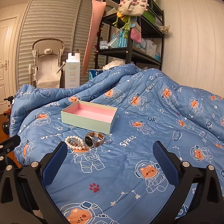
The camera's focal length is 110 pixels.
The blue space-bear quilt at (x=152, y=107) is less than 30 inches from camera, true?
yes
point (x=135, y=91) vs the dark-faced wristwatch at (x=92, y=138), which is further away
point (x=135, y=91)
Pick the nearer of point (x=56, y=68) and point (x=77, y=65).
point (x=77, y=65)
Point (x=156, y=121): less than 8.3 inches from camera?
no
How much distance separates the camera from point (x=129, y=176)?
8.4 inches
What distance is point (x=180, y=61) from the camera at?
43.4 inches
